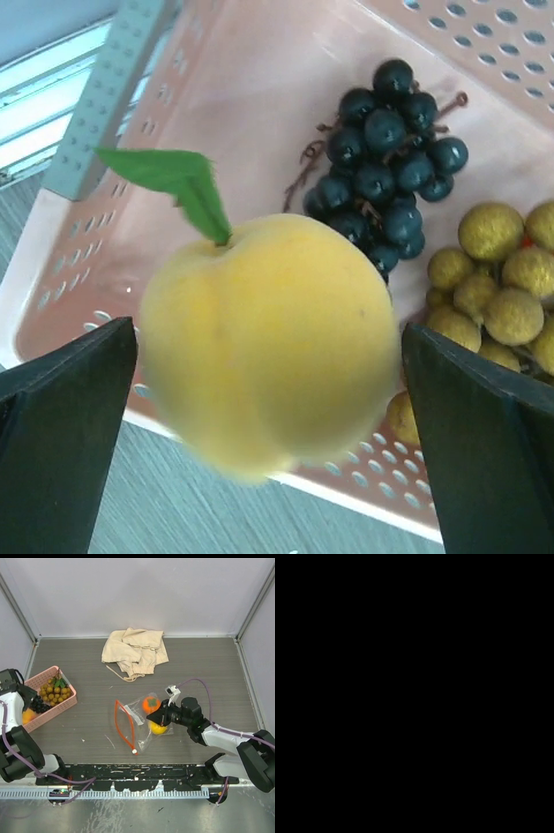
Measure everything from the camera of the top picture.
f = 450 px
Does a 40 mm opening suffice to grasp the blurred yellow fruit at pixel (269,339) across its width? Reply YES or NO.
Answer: NO
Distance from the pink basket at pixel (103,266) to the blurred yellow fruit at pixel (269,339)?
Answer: 139 mm
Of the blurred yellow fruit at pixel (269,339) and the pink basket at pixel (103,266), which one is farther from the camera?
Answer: The pink basket
